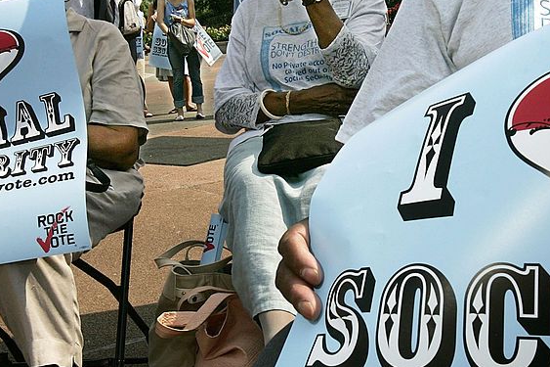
**Question:** What is the depth value of the black handbag in metres? Roughly is fine. Number only.
**Answer:** 3.0

